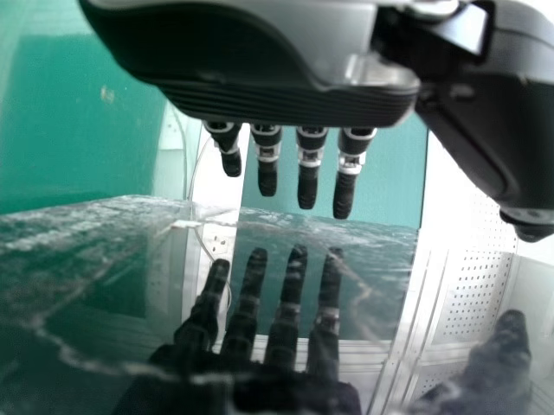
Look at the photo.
(1) So how far away from us is point x=289, y=319 in this picture? Reply in plain English.
Solution: The camera is 3.1 inches from point x=289, y=319.
(2) need distance point x=248, y=349 to point x=289, y=319
Reply in plain English.
Solution: Best guess: 0.8 inches.
(3) How far is point x=280, y=400 from where the picture was taken? Reply in plain English.
Solution: Roughly 1.8 inches from the viewpoint.
(4) Now find how far point x=280, y=400 is from point x=132, y=399. Reply in plain English.
Solution: My estimate is 0.8 inches.
